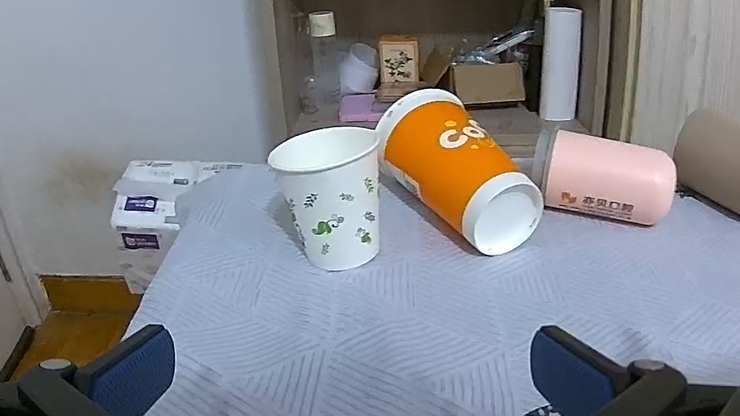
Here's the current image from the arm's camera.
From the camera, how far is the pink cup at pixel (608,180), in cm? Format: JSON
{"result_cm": 39.0}

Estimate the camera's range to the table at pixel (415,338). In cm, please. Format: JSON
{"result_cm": 31.5}

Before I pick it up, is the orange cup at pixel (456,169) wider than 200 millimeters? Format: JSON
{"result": false}

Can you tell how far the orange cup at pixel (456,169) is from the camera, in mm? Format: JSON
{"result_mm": 385}

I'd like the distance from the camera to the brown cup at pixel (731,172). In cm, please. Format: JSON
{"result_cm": 38.9}

